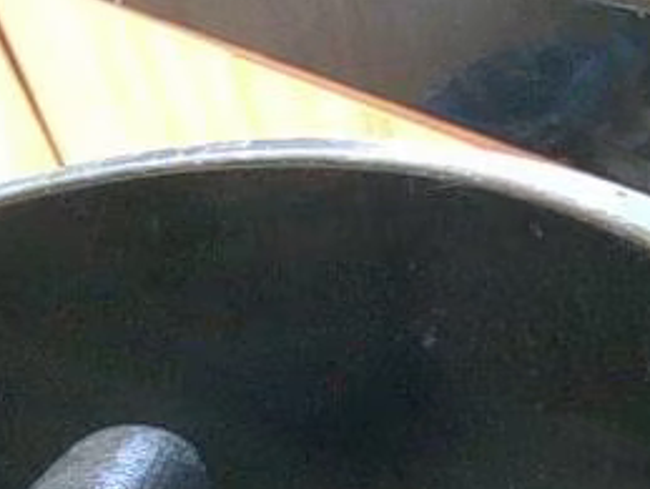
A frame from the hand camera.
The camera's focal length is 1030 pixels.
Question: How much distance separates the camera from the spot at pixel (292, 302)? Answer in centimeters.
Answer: 23.5 cm

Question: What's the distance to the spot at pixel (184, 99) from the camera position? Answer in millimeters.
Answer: 910 mm

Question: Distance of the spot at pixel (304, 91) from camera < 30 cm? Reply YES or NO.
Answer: NO

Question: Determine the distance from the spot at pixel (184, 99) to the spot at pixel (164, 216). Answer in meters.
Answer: 0.690 m

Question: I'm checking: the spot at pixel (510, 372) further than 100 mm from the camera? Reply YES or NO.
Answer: YES

